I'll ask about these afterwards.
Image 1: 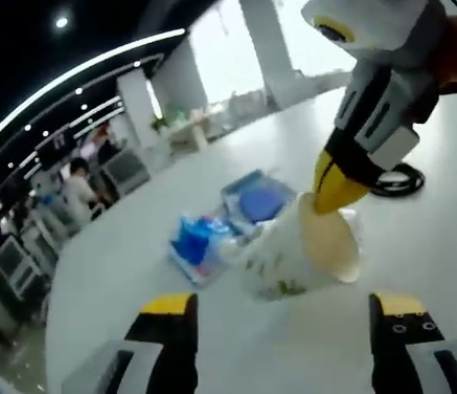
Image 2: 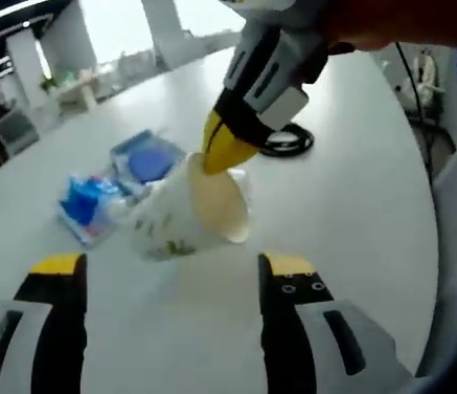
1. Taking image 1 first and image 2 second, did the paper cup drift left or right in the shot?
left
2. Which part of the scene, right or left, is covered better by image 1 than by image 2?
left
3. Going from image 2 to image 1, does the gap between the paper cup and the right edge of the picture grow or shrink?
shrink
